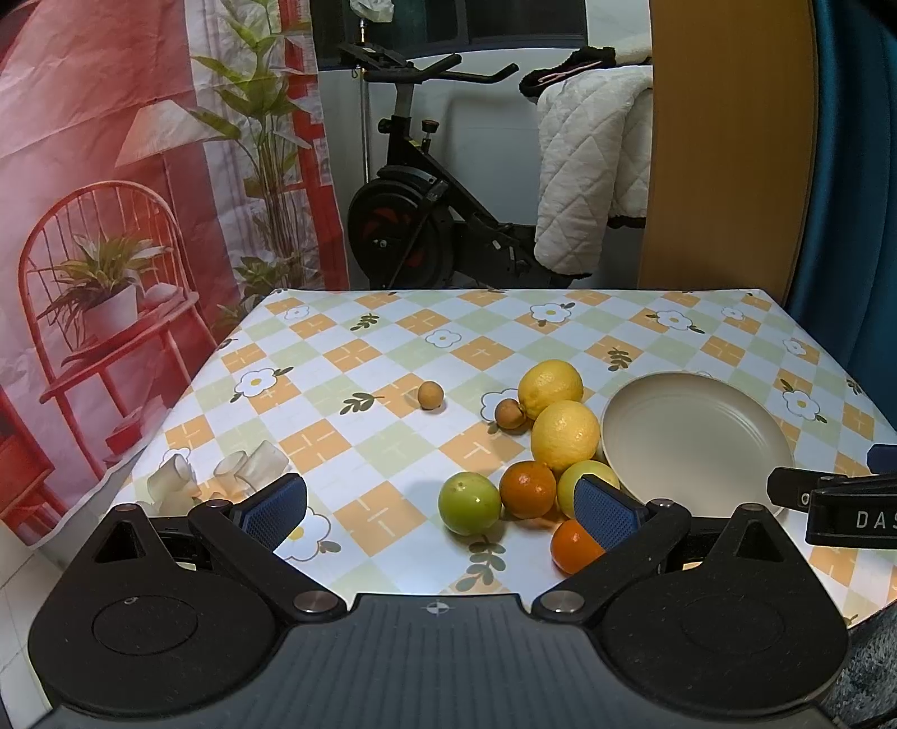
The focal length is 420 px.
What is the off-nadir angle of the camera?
Around 54 deg
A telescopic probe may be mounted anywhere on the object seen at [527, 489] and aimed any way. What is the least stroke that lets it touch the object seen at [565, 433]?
Around 0.010 meters
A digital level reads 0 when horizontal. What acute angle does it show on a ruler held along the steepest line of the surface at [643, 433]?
Around 4 deg
